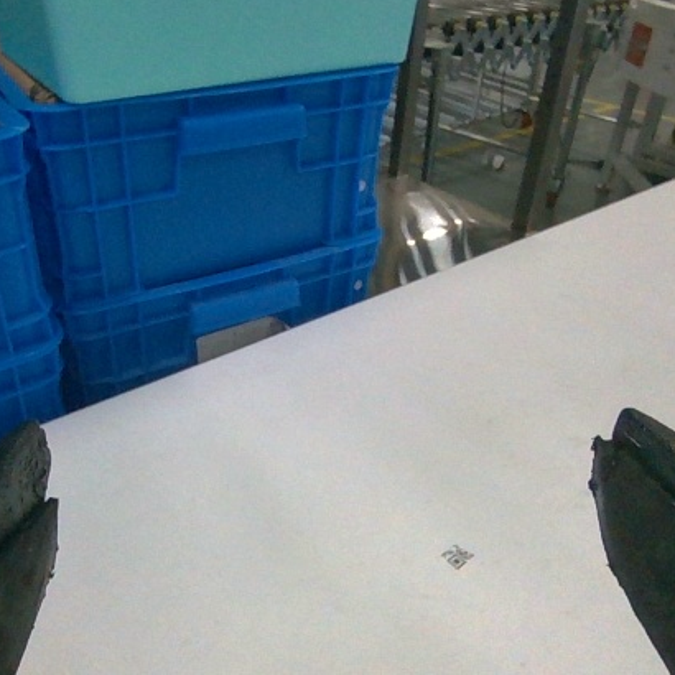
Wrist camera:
the turquoise bin at (109, 15) fingertip range	39.9 cm.
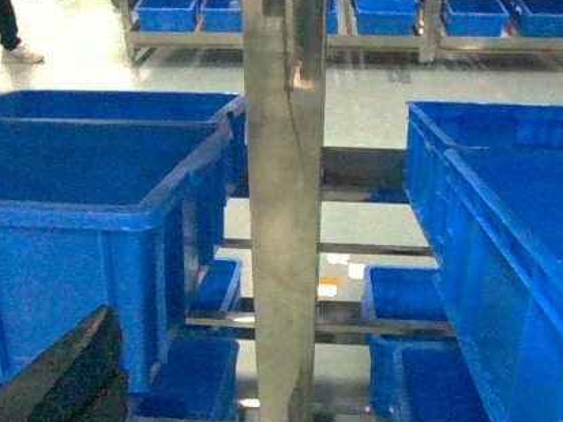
the blue tray at (3, 229) fingertip range	40.2 cm.
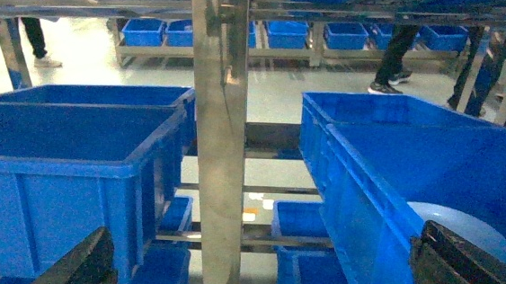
the blue tray at (33, 176) fingertip range	40.2 cm.
